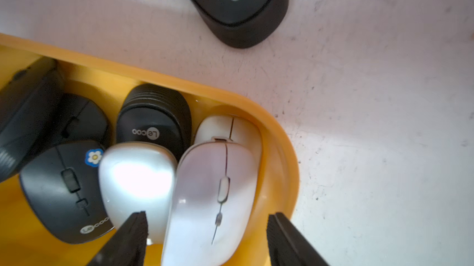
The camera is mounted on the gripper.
If the white mouse located at (213, 196) were moved halfway toward the black mouse located at (58, 177), would it then be right of the black mouse located at (58, 177) in the camera's view?
Options: yes | no
yes
When shrinking the frame from the right edge only, which survives the crop longest, the black mouse located at (58, 177) or the white mouse located at (213, 196)?
Options: the black mouse | the white mouse
the black mouse
